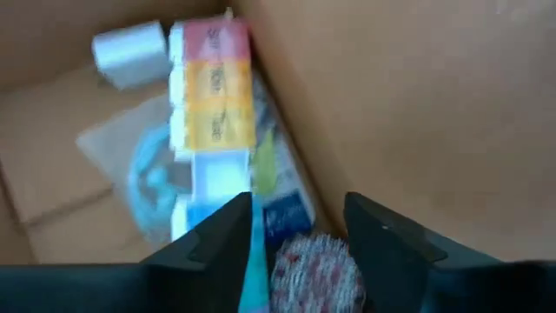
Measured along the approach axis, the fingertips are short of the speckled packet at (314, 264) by 42 millimetres.
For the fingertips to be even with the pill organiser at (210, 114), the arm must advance 88 millimetres.
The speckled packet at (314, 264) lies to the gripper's right.
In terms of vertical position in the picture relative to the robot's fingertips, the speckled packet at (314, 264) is further down.
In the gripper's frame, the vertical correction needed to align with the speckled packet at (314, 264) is 66 millimetres down.
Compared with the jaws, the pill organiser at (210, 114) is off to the left.
